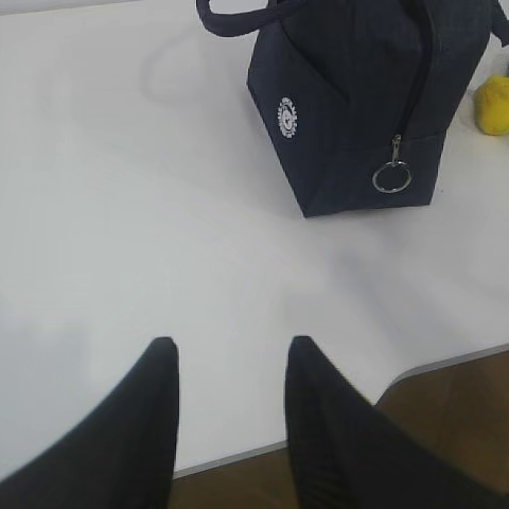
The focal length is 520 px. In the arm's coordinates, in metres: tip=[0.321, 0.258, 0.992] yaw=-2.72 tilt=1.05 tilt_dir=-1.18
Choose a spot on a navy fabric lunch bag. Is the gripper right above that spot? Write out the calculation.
Navy fabric lunch bag: pixel (350, 95)
Spot straight below the gripper: below the picture
Offset right in the picture ≈ 0.084 m
Offset up in the picture ≈ 0.243 m
Picture right, in the arm's axes = (cos(yaw), sin(yaw)) = (cos(-2.72), sin(-2.72)) = (-0.912, -0.409)
Picture up, in the arm's axes = (-sin(yaw), cos(yaw)) = (0.409, -0.912)
Move = offset right · picture right + offset up · picture up = 0.084 · (-0.912, -0.409) + 0.243 · (0.409, -0.912) = (0.023, -0.256) m
Goal = tip + move = (0.321, 0.258) + (0.023, -0.256) = (0.344, 0.002) m
Length of the move = √(0.023² + (-0.256)²) = 0.257 m
Lined up (within 0.02 m)? 0.257 ≥ 0.02, so no
